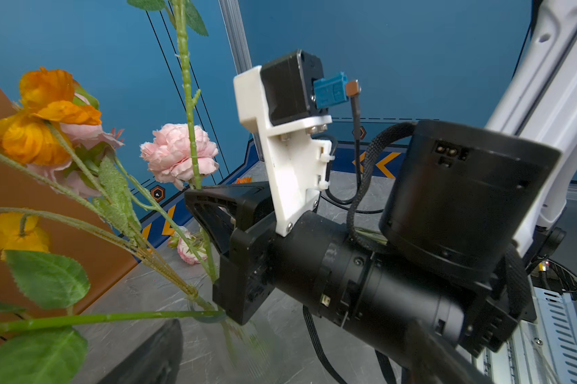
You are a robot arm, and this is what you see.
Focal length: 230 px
Query: Which way must you shift to be aligned with the big pink bloom at [167, 152]: left or right? Reply in plain English.
Result: To bring the tool in line with the big pink bloom at [167, 152], nudge it left.
Query: Which way must you shift to be aligned with the orange bloom at [21, 132]: left or right? Reply in plain English.
Result: To bring the tool in line with the orange bloom at [21, 132], nudge it left.
Query: Work out how far the big pink bloom at [167, 152] is from the camera's viewpoint. Reply in plain English.
Result: The big pink bloom at [167, 152] lies at roughly 23.2 centimeters from the camera.
